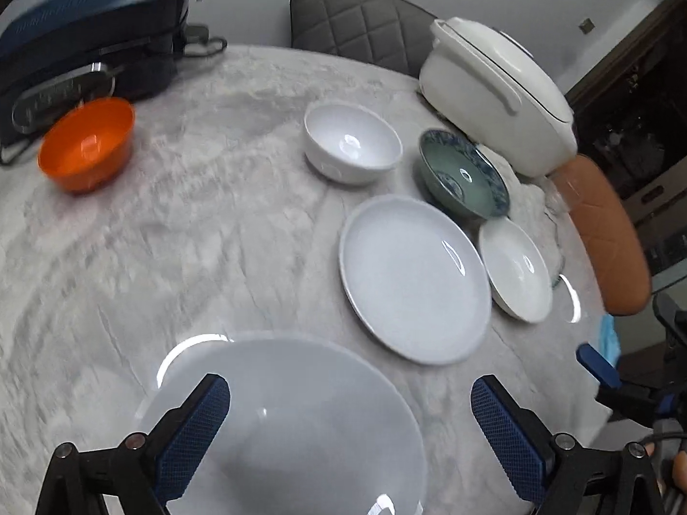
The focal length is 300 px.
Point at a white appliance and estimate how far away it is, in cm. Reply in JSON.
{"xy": [479, 78], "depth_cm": 32.8}
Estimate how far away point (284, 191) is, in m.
0.272
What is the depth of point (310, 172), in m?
0.293
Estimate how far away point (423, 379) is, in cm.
25.6
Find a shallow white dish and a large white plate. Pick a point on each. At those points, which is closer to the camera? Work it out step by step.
Shallow white dish: at (412, 272), depth ~ 29.4 cm
Large white plate: at (304, 497), depth ~ 18.2 cm
Compare the depths: 18.2 < 29.4
Closer: large white plate
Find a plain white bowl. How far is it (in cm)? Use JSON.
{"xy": [350, 143], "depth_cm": 32.0}
